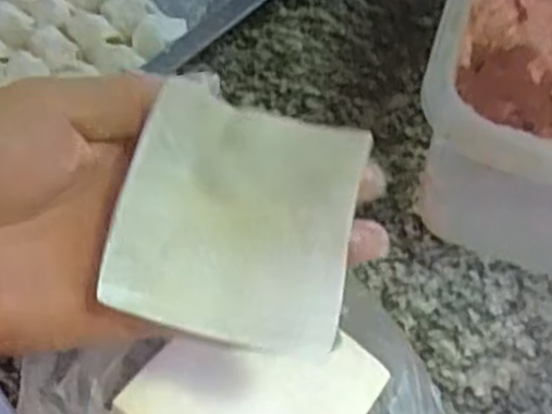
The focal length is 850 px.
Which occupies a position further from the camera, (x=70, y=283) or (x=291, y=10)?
(x=291, y=10)

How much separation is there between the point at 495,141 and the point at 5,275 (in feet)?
0.610

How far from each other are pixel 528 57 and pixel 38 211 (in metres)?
0.234

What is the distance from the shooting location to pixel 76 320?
263 mm

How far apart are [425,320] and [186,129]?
156 mm

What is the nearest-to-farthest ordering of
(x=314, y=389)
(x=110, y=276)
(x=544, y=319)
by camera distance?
1. (x=110, y=276)
2. (x=314, y=389)
3. (x=544, y=319)

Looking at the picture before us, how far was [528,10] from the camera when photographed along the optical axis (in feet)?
1.293

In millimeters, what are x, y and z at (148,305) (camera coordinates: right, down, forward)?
(-39, 30, 257)

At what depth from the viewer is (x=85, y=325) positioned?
0.867ft

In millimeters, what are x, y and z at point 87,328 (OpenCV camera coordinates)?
(-59, 38, 265)

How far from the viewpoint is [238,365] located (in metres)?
0.318

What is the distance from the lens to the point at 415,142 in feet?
1.430

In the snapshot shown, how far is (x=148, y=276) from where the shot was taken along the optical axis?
258 mm

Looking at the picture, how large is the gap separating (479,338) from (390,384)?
7.1 centimetres

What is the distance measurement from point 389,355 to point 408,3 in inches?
9.49

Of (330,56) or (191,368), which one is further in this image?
(330,56)

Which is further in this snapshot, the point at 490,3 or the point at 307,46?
the point at 307,46

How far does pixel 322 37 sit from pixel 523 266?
0.170 meters

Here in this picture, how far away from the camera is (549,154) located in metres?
0.314

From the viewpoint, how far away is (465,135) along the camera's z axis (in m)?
0.333

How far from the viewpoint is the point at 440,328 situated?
1.223 ft

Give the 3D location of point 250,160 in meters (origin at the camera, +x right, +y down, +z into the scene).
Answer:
(-0.008, -0.015, 0.276)

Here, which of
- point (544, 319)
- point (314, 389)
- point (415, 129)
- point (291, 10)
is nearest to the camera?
point (314, 389)
